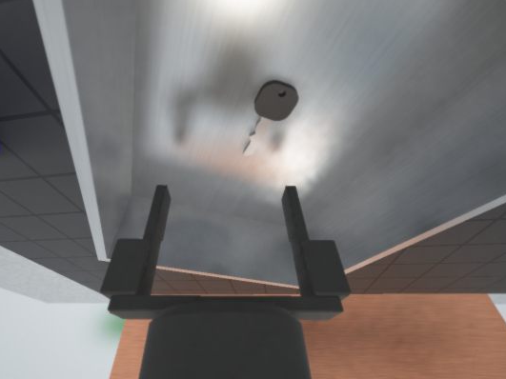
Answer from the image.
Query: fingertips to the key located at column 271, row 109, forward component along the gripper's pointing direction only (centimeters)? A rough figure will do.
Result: 2 cm.
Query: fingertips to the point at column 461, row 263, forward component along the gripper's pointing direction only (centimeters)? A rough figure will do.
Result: 2 cm.
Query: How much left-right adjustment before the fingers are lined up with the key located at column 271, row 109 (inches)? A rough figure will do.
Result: 1 in right.
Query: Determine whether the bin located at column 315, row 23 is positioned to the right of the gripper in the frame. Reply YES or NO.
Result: YES.
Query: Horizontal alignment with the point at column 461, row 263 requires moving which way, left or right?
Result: Right.
